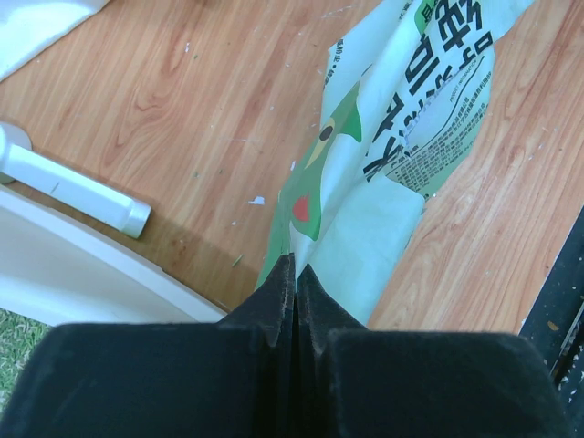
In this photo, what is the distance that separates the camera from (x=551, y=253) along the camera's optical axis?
259mm

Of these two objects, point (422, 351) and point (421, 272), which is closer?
point (422, 351)

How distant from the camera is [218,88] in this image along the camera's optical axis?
31.8cm

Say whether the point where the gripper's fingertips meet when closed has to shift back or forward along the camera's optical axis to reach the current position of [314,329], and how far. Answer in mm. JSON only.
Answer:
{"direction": "back", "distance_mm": 74}

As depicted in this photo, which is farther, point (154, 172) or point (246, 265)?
point (154, 172)

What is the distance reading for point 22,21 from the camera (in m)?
0.340

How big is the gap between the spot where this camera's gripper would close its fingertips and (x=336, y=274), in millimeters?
26

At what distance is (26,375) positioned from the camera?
0.031 m

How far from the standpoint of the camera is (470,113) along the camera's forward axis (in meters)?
0.192

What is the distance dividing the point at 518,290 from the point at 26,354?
40.1 cm

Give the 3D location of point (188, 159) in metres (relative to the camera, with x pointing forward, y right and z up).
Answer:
(0.319, -0.098, 0.056)

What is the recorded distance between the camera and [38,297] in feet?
0.607

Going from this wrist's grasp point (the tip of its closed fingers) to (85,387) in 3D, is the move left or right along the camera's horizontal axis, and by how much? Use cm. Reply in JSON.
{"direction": "left", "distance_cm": 1.8}

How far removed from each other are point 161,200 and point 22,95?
19.4 centimetres

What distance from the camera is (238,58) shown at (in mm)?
316

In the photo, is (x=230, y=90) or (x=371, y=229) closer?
(x=371, y=229)

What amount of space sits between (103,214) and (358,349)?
0.324 metres

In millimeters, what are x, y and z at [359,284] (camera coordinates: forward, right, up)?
(170, 30, -29)

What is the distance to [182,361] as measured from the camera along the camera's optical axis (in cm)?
3.2

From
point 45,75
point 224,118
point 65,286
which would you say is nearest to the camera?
point 65,286

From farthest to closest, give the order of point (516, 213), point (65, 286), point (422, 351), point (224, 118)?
1. point (224, 118)
2. point (516, 213)
3. point (65, 286)
4. point (422, 351)

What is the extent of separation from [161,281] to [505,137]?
26.9 centimetres

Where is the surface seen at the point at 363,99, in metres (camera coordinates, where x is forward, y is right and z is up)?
(0.139, 0.026, 0.048)

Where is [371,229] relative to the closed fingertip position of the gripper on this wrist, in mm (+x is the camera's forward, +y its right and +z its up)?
(26, 37, 15)

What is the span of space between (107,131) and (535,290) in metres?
0.389

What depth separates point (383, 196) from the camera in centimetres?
17.8

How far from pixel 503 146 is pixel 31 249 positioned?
332 mm
